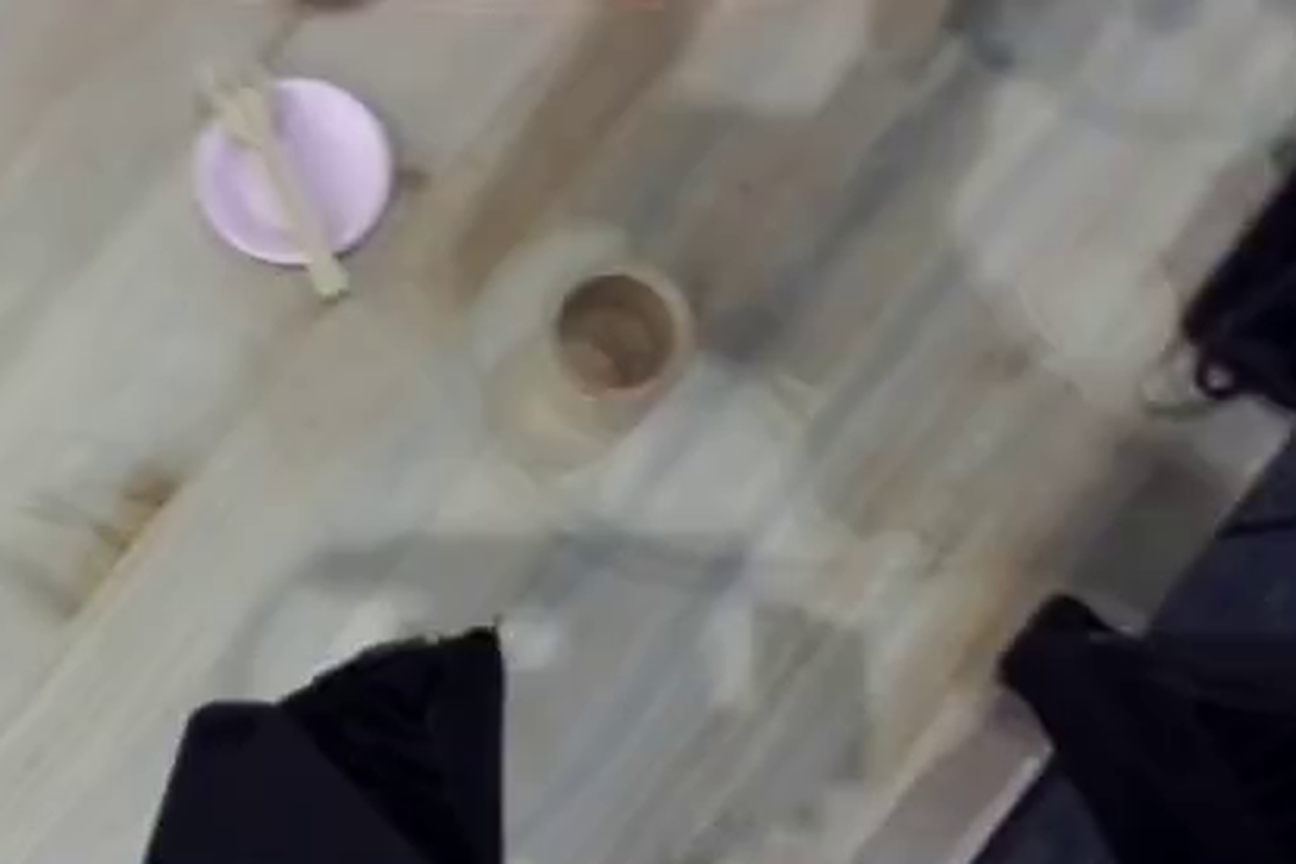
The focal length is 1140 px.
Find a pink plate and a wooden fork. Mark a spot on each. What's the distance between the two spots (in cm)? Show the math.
Pink plate: at (330, 126), depth ≈ 48.0 cm
Wooden fork: at (239, 89), depth ≈ 47.6 cm
Offset in the image plane ≈ 4.0 cm
Depth offset = 48.0 - 47.6 = 0.4 cm
Total distance = sqrt(offset in the image plane^2 + depth offset^2) = sqrt(4.0^2 + 0.4^2) = 4.0 cm
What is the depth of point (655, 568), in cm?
47.9
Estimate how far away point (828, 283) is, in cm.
48.9
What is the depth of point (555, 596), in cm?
47.6
